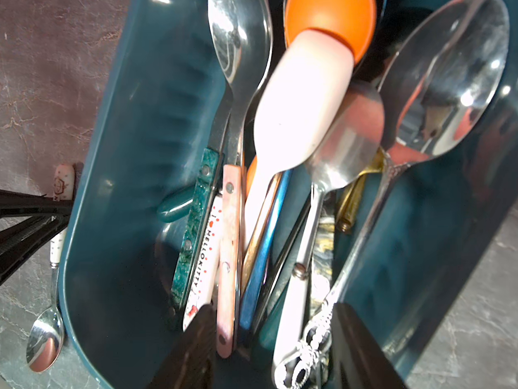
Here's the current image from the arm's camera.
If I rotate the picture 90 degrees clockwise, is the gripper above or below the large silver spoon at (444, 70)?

above

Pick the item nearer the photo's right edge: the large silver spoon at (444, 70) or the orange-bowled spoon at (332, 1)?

the large silver spoon

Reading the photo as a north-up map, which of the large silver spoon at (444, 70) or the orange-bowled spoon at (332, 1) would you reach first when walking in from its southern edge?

the large silver spoon

